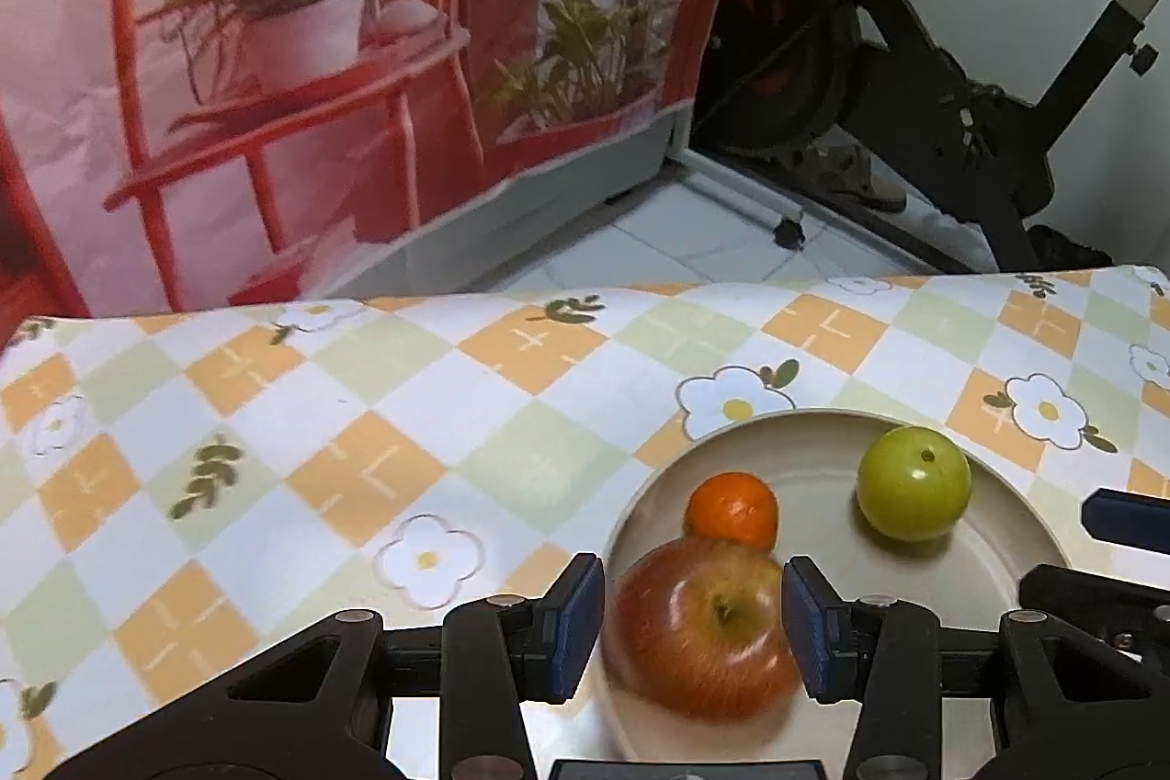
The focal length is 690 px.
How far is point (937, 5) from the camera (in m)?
1.125
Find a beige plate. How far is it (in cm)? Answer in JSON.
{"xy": [802, 453], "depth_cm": 29.5}
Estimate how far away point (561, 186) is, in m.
1.053
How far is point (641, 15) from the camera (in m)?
0.918
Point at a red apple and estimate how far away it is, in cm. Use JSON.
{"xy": [695, 639], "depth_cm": 19.1}
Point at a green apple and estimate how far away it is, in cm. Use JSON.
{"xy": [914, 478], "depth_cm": 25.8}
